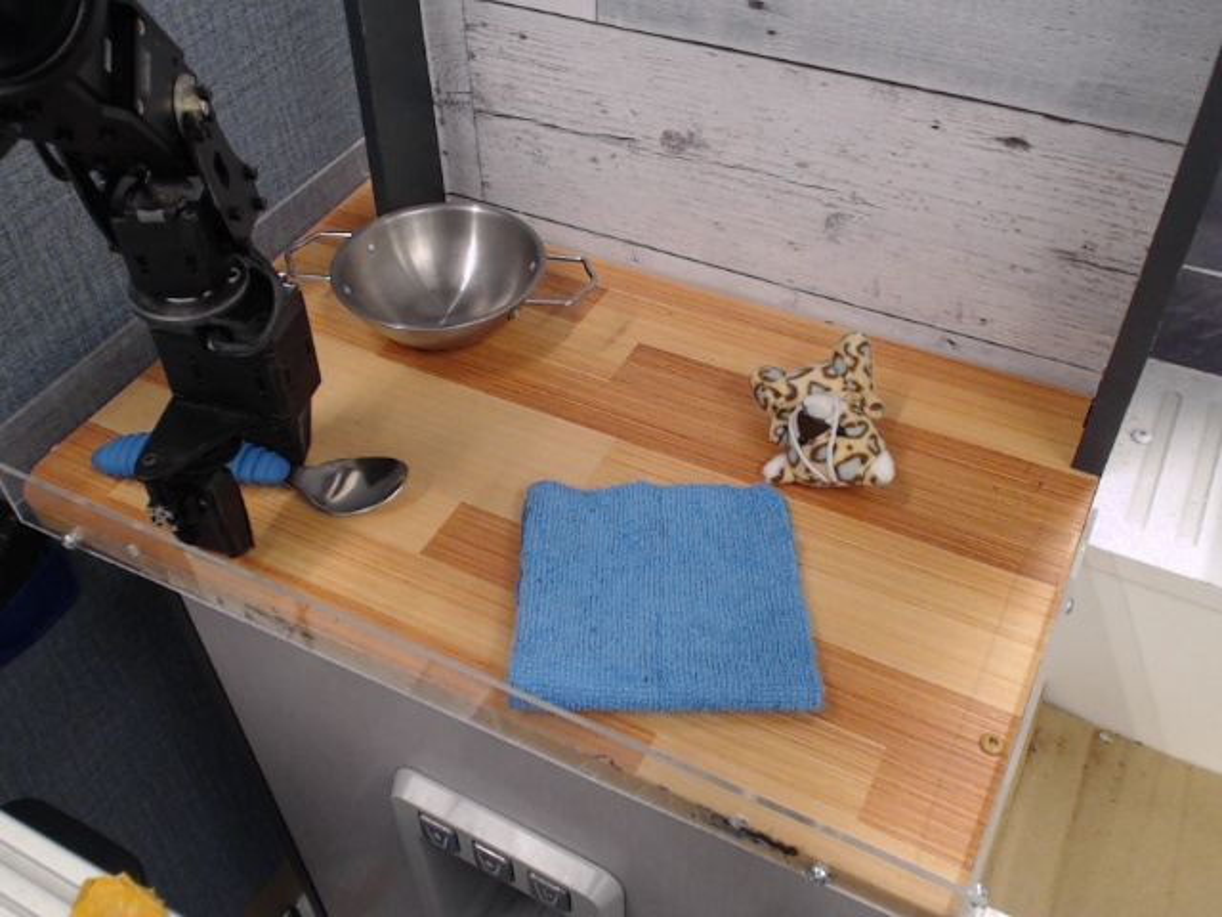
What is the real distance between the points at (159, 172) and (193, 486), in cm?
10.8
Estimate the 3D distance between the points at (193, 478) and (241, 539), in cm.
4.1
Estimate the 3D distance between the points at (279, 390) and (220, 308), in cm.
3.5
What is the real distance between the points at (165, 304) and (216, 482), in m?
0.067
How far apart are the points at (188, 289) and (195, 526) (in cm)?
10.4
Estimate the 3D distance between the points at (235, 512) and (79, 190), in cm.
13.1
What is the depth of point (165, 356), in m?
0.406
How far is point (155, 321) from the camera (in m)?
0.385
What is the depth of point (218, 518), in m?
0.424
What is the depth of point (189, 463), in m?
0.414
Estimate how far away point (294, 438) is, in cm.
48.9
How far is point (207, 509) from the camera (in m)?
0.420
